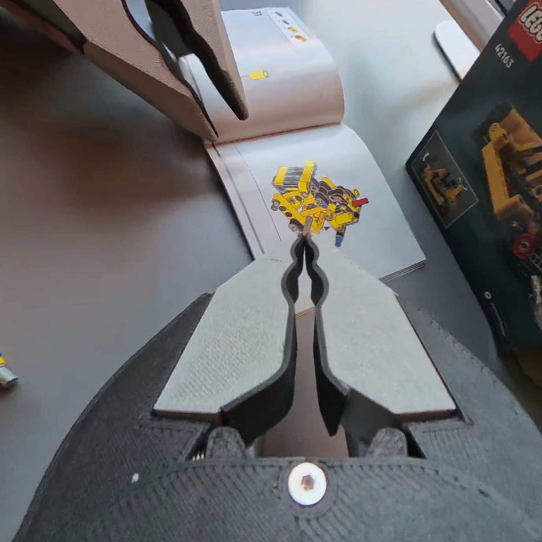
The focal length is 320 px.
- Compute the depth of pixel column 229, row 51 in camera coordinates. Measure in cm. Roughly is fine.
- 16 centimeters
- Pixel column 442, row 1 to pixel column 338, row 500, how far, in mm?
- 305 millimeters
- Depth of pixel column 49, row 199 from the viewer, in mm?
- 179 millimeters
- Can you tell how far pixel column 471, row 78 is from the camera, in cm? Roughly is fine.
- 15 centimeters
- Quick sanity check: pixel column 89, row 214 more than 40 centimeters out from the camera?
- No
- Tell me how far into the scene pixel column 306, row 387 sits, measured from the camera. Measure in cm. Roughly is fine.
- 16 centimeters
